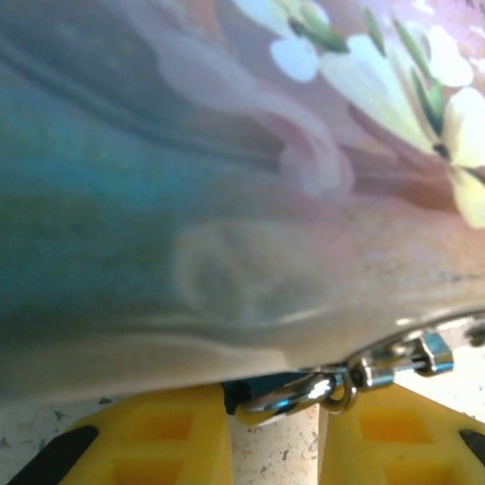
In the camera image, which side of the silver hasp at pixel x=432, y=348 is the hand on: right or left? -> left
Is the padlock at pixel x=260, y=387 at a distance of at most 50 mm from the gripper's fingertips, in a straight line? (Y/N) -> Y
